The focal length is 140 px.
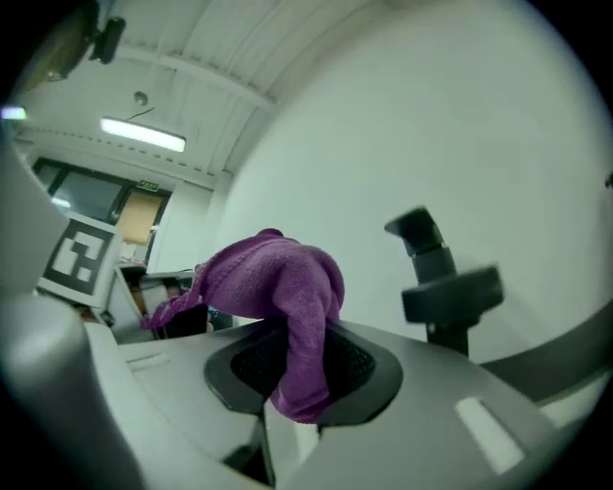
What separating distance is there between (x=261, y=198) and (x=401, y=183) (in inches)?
27.00

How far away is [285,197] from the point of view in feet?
1.759

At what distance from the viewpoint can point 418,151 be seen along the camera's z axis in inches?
7.83

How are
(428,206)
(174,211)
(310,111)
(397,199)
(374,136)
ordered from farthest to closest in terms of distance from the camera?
1. (174,211)
2. (310,111)
3. (374,136)
4. (397,199)
5. (428,206)

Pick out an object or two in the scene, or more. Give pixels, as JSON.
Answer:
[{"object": "faucet", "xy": [442, 279]}, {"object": "cloth", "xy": [277, 278]}]

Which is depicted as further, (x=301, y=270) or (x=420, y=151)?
(x=420, y=151)

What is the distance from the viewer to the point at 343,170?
33.5 cm

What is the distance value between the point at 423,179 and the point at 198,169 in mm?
3369

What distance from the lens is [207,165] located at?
216.6 centimetres

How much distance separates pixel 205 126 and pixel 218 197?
1.141 m

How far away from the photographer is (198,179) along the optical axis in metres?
2.271

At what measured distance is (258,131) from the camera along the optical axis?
1630 mm

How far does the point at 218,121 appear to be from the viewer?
56.21 inches

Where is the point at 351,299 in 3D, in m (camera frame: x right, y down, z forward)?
(0.083, 0.103, 0.255)

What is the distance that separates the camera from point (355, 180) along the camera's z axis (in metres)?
0.301

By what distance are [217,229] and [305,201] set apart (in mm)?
2079

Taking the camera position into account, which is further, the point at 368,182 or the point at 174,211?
the point at 174,211

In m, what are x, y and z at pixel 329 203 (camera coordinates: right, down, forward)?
(0.054, -0.102, 0.352)
